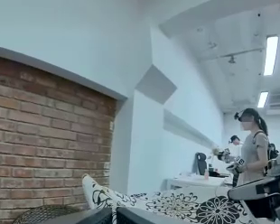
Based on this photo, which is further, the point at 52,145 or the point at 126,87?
the point at 126,87

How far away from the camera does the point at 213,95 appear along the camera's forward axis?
405.1cm

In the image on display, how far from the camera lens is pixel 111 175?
0.94 metres

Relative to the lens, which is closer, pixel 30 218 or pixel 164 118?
pixel 30 218

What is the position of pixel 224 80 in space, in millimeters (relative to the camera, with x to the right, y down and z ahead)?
(2303, -925, 3593)

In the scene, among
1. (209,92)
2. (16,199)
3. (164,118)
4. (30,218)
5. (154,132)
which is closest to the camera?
(30,218)

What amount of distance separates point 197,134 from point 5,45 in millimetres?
2876

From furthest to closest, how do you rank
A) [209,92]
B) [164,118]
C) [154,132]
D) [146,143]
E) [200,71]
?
1. [209,92]
2. [200,71]
3. [164,118]
4. [154,132]
5. [146,143]

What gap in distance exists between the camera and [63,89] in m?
0.79

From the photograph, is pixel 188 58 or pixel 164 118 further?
pixel 188 58

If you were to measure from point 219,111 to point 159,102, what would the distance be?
413.2cm

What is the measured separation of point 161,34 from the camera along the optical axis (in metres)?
1.25

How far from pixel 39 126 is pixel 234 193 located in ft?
2.84

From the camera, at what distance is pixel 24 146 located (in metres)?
0.54

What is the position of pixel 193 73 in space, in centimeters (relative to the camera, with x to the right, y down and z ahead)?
(105.6, -76.6, 269.0)

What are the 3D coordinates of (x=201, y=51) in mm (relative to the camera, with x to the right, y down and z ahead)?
(1311, -1301, 2809)

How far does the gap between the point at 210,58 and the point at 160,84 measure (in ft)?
8.20

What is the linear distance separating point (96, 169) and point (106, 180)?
0.14m

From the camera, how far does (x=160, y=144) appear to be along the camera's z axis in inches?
46.91

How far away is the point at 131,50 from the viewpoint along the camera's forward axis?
3.847 ft

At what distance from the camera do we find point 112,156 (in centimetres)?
99.2

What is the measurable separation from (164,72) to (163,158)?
40.33 inches

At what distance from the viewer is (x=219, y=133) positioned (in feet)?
13.42
